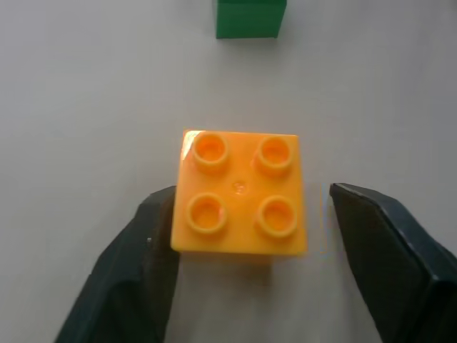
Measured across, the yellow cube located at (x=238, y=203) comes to 1.3 inches.
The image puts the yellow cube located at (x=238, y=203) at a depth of 3.0 inches.
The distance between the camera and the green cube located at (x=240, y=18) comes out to 4.9 inches.
